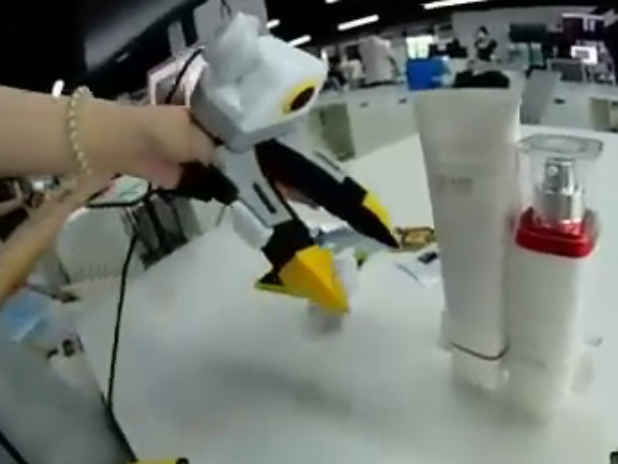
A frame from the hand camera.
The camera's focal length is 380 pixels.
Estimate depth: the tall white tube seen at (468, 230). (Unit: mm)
Around 184 mm.
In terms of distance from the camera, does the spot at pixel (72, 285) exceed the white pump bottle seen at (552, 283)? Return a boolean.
True
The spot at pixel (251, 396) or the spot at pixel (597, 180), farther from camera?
The spot at pixel (597, 180).
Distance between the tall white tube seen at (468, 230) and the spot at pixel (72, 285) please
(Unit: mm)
Around 1807 mm.
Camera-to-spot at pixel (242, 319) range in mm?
Around 394 mm.
